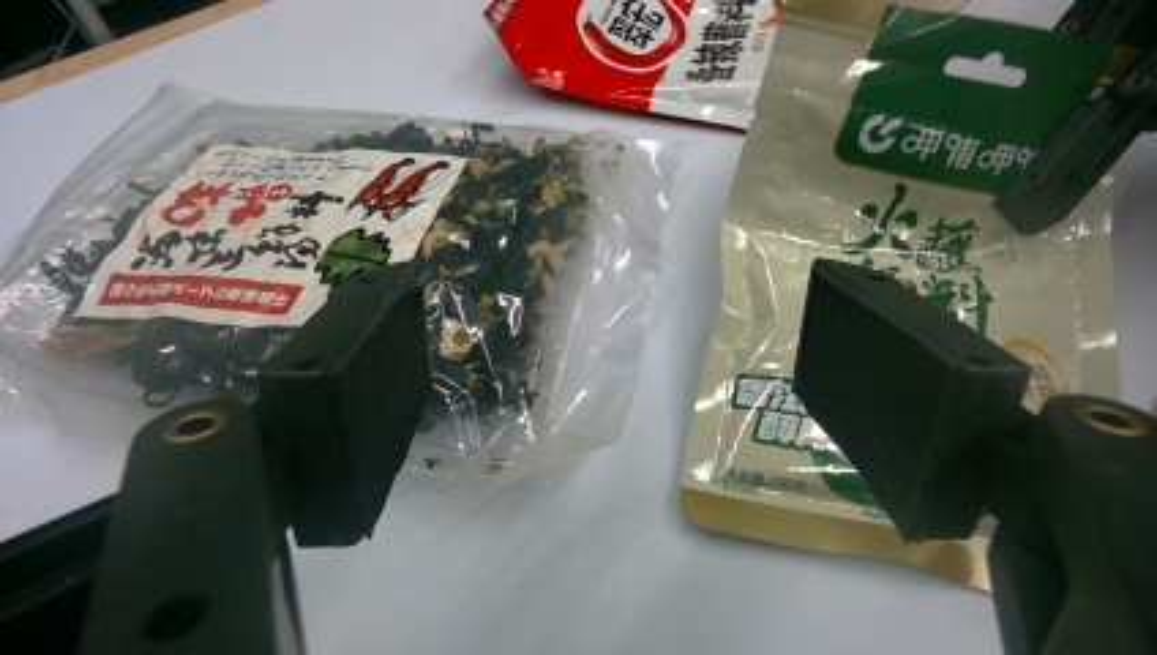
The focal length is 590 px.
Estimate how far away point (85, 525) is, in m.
0.064
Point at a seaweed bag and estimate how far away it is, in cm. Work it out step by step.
Pixel: (236, 206)
Endpoints: (14, 247), (644, 315)
Size in pixels = √((644 - 14)² + (315 - 247)²) = 634 px
Physical size ≈ 24.9 cm
Depth = focal length · physical size / size in pixels = 590 · 24.9 / 634 = 23.2 cm
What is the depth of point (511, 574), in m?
0.167
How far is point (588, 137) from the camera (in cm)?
27.2
